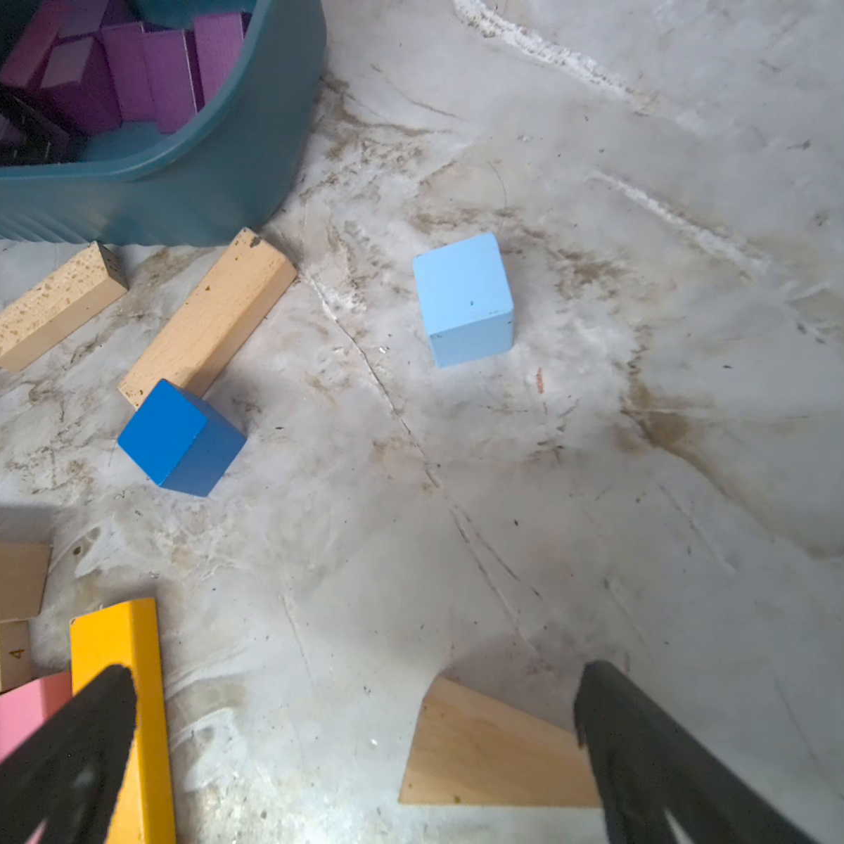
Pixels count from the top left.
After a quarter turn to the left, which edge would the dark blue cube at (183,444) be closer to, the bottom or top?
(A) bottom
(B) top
A

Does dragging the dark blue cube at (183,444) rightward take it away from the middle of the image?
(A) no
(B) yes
A

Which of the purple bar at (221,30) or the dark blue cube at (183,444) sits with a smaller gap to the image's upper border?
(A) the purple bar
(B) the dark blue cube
A

